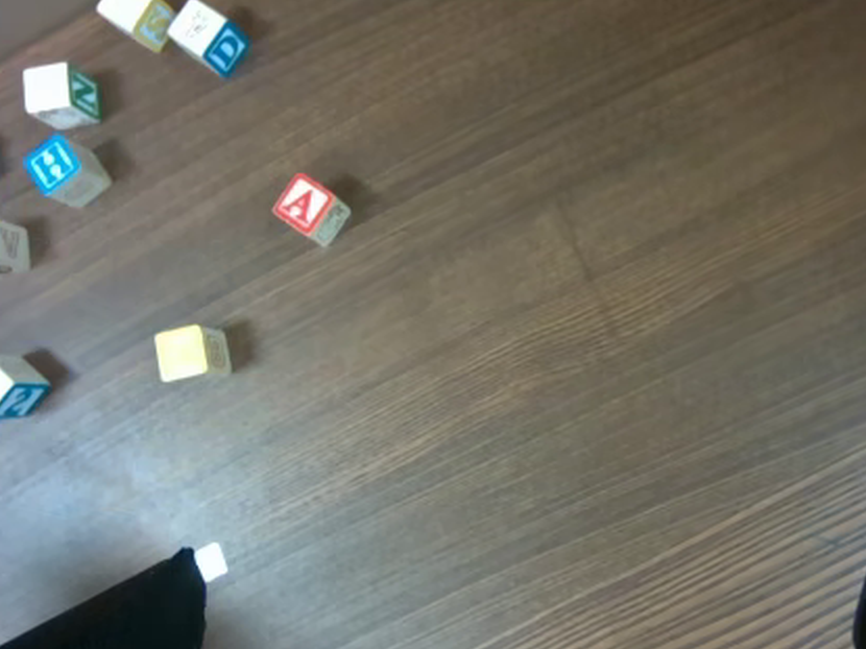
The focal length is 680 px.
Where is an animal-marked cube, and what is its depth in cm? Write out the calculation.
Location: (65, 170)
Edge pixels: (40, 191), (93, 154)
Size in the image = √((93 - 40)² + (191 - 154)²) = 65 px
Physical size ≈ 4.0 cm
Depth = focal length × physical size / size in the image = 680 × 4.0 / 65 = 41.8 cm
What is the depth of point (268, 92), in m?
0.457
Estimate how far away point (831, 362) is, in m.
0.409
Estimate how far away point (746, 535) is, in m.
0.402
